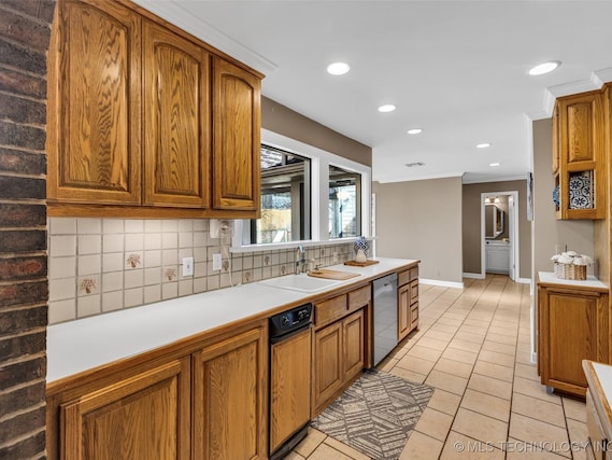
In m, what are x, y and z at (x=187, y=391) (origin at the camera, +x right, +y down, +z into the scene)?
(-0.49, 0.67, 1.28)

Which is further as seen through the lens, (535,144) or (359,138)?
(359,138)

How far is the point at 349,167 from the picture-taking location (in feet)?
12.4

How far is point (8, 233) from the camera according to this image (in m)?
0.71

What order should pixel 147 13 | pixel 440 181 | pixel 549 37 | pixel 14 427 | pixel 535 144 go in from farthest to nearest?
1. pixel 440 181
2. pixel 535 144
3. pixel 549 37
4. pixel 147 13
5. pixel 14 427

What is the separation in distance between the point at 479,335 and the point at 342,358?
228 centimetres

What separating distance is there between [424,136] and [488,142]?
3.28 feet

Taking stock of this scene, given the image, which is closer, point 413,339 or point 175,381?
point 175,381

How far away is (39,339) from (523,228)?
8189mm

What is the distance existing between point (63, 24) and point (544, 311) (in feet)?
11.0

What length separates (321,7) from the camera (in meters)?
1.52

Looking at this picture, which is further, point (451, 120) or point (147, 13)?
point (451, 120)

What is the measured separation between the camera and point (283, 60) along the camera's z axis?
80.0 inches

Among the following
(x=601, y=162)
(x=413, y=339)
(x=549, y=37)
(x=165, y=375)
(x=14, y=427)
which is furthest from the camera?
(x=413, y=339)

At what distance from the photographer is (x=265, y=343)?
1.65 m

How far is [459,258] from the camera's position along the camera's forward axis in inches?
247

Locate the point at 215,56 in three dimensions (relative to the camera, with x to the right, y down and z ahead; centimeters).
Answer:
(-52, -100, 178)

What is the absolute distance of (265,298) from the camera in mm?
1897

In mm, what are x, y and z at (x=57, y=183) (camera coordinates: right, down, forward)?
(-946, -176, 1179)

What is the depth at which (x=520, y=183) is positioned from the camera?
22.7 feet

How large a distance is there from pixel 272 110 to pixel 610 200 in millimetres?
2646

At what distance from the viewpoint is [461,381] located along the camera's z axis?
8.68 ft

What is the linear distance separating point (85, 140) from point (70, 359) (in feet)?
2.73
